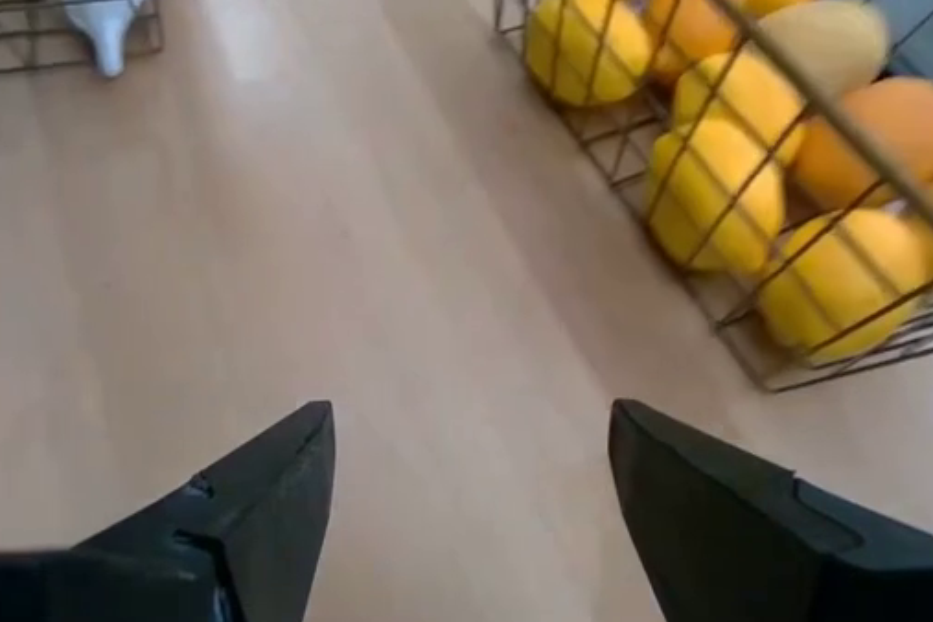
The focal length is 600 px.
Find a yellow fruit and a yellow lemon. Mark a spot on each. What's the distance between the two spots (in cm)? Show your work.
Yellow fruit: at (705, 179), depth ≈ 25.6 cm
Yellow lemon: at (808, 317), depth ≈ 24.7 cm
Difference in the image plane ≈ 7.1 cm
Depth difference = 25.6 − 24.7 = 0.9 cm
Total distance = √(difference in the image plane² + depth difference²) = √(7.1² + 0.9²) = 7.2 cm
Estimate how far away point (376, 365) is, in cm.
25.4
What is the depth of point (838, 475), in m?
0.26
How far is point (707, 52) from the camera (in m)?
0.29
